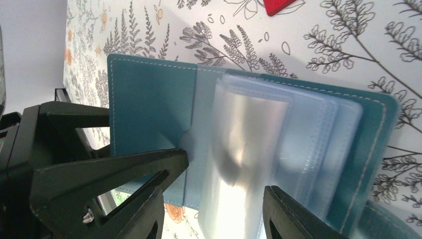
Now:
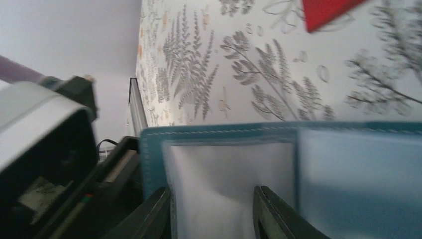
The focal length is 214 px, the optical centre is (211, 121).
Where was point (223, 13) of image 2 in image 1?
[179, 7]
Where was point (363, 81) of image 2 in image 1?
[318, 49]
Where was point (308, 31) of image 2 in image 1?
[269, 15]
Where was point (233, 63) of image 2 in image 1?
[196, 52]
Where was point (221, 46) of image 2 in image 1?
[180, 38]
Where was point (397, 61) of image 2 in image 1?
[341, 31]
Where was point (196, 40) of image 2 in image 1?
[148, 35]
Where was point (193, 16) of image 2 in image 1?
[143, 12]
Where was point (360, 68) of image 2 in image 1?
[315, 40]
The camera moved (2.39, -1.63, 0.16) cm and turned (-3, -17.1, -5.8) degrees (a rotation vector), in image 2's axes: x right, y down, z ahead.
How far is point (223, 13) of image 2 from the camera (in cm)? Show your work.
Same point in image 1: (179, 7)
Lens distortion: small
Corrected for the turn = (179, 7) rotated by (3, 17.1, 5.8) degrees = (256, -8)
Parallax in x = 256 − 223 = 33 px
Pixels from centre = 256 − 211 = 45 px
Depth = (focal length × move right − pixels from centre × move ahead) / parallax = (214 × 2.39 − 45 × 0.16) / 33 = (511.46 − 7.2) / 33 = 504.26 / 33 = 15.3 cm
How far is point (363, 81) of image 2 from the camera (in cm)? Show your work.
Same point in image 1: (318, 49)
Lens distortion: small
Corrected for the turn = (318, 49) rotated by (3, 17.1, 5.8) degrees = (429, 35)
Parallax in x = 429 − 363 = 66 px
Pixels from centre = 429 − 211 = 218 px
Depth = (focal length × move right − pixels from centre × move ahead) / parallax = (214 × 2.39 − 218 × 0.16) / 66 = (511.46 − 34.88) / 66 = 476.58 / 66 = 7.2 cm
